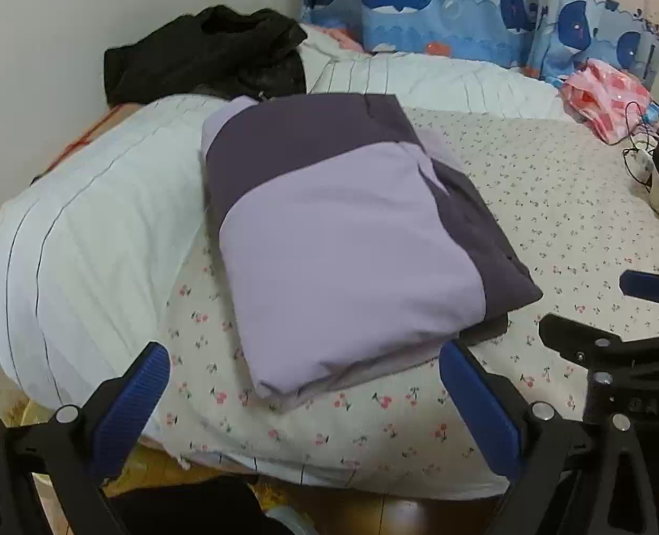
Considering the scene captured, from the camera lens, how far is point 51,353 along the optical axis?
0.838 ft

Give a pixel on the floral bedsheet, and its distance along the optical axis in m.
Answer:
(562,195), 0.481 m

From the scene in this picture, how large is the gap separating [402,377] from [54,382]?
0.395 metres

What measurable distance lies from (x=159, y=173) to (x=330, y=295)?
311 millimetres

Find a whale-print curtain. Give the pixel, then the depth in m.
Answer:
(472, 5), 0.767 m

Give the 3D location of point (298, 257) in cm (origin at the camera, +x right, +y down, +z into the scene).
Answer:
(-2.3, -0.7, 24.5)

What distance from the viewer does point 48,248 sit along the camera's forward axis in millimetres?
247

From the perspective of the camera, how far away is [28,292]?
0.234 m

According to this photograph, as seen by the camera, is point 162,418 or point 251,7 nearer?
point 162,418

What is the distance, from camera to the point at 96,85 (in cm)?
52.6

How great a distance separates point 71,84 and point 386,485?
0.899m

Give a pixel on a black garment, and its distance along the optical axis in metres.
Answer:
(206, 52), 0.562 metres

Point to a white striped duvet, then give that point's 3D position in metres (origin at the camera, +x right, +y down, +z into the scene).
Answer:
(90, 243), at (-0.250, -0.022, 0.278)

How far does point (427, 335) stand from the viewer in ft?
0.744

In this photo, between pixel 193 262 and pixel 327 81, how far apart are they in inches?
26.59

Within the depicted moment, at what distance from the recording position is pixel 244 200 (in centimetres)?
28.7

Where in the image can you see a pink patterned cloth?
(604, 98)

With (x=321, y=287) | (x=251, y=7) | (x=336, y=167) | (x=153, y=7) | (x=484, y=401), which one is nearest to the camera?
(x=484, y=401)

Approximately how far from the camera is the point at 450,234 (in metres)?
0.248

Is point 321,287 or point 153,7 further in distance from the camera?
point 153,7

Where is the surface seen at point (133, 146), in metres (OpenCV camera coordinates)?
(-0.290, -0.179, 0.401)

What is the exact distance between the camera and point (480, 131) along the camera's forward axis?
2.115 feet
